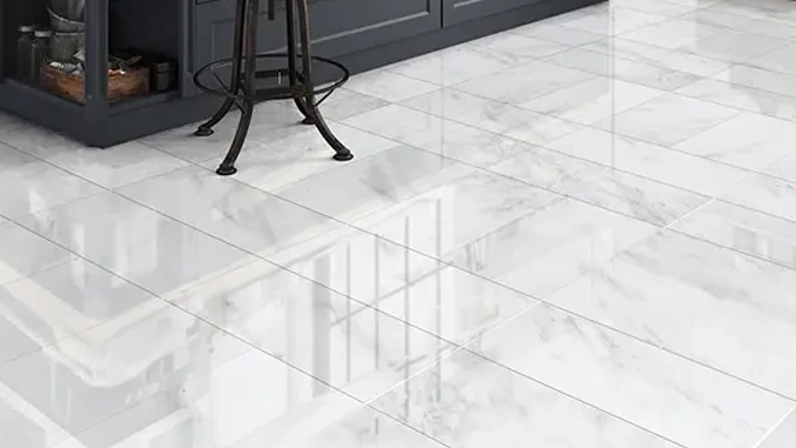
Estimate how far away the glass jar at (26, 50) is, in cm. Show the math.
Endpoints: (26, 25), (23, 82)
Actual size ≈ 18.5 cm
Size in pixels = sqrt((26 - 23)^2 + (82 - 25)^2) = 57 px
Focal length ≈ 1260 px
Depth = focal length * actual size / size in pixels = 1260 * 18.5 / 57 = 408.9 cm
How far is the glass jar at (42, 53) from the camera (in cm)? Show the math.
Endpoints: (42, 29), (38, 85)
Actual size ≈ 17.9 cm
Size in pixels = sqrt((42 - 38)^2 + (85 - 29)^2) = 56 px
Depth = focal length * actual size / size in pixels = 1260 * 17.9 / 56 = 402.8 cm
